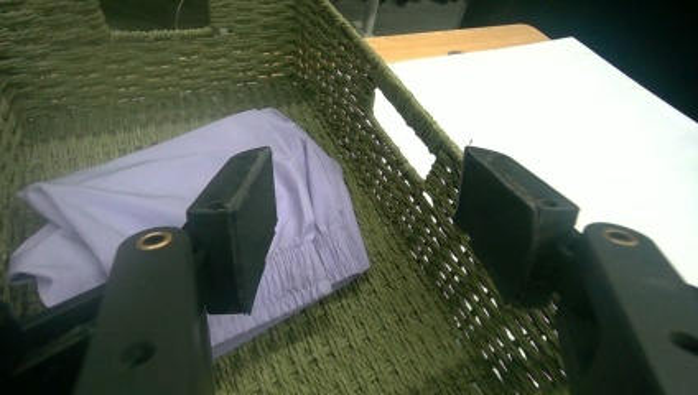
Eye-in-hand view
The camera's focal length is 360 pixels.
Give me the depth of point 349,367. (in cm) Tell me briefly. About 22.9 cm from the camera.
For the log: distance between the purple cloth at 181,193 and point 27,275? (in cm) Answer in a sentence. I'd say 8.7 cm.
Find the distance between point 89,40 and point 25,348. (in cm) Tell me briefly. Roughly 30.9 cm in a straight line.
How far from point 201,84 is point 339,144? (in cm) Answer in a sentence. They're about 15.1 cm apart.
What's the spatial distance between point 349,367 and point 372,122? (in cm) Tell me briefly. Looks like 17.8 cm.
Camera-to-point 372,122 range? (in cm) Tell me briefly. 28.2 cm from the camera.
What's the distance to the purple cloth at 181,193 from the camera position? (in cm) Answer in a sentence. It's 23.2 cm away.
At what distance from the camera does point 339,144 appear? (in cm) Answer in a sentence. I'd say 35.2 cm.
